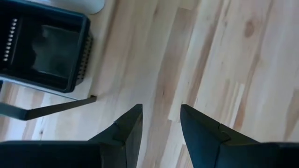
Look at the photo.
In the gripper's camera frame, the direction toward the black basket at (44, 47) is up.
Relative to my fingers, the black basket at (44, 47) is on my left.
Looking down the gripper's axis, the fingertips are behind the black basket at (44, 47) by 0.184 m.
